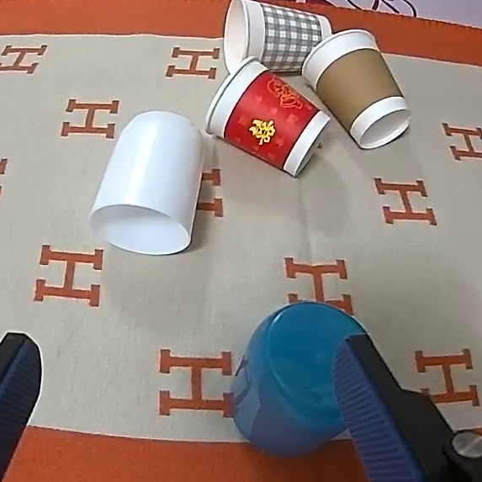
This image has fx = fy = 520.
> With a horizontal ruler's zero at the left edge of the photo, which has the larger reading, the white cup @ [144, 208] or the red paper cup @ [256, 109]?
the red paper cup
> Would it be false to say the brown paper cup @ [350, 75] is to the left of the white cup @ [144, 208] from the camera's view?
yes
> If the photo were flipped upside down, which of the brown paper cup @ [350, 75] or the white cup @ [144, 208] would end up nearer the top edge?
the white cup
> The brown paper cup @ [350, 75] sits toward which compass direction, east or west, if this photo was taken with the camera level and looking north?
east
